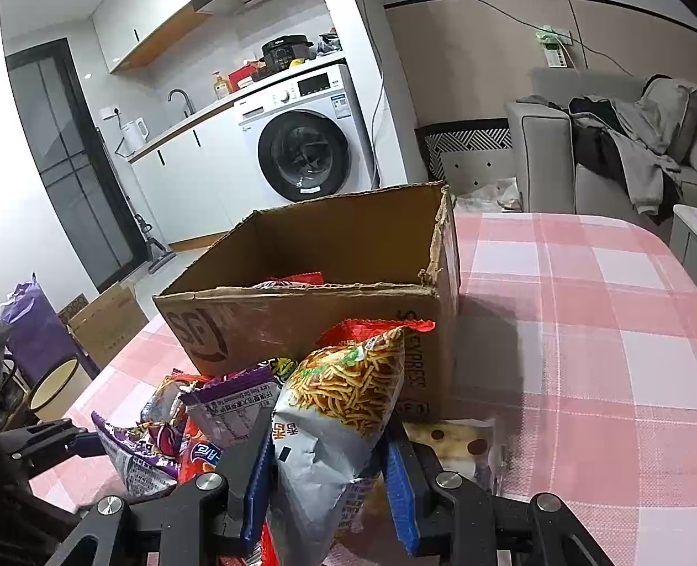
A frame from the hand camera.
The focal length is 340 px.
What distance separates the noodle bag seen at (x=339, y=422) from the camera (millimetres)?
Depth: 90 millimetres.
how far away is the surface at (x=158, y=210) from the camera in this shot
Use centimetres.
It's about 257.3 centimetres away.
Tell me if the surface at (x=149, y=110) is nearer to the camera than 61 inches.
No.
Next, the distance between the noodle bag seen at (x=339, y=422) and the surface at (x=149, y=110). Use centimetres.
It's about 332.6 centimetres.
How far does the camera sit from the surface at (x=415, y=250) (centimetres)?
About 34.8 centimetres from the camera.
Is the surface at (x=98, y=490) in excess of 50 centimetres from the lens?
No.
